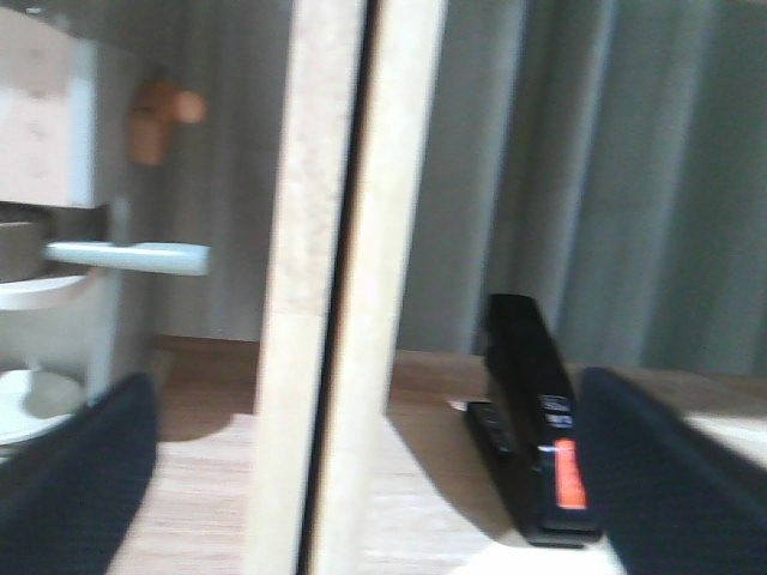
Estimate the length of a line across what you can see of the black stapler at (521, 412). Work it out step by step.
Real size ≈ 15.3 cm
Endpoints: (498, 295), (547, 545)
Apparent size = √((547 - 498)² + (545 - 295)²) = 255 px
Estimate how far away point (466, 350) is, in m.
0.58
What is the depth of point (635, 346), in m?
0.64
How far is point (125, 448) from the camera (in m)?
0.09
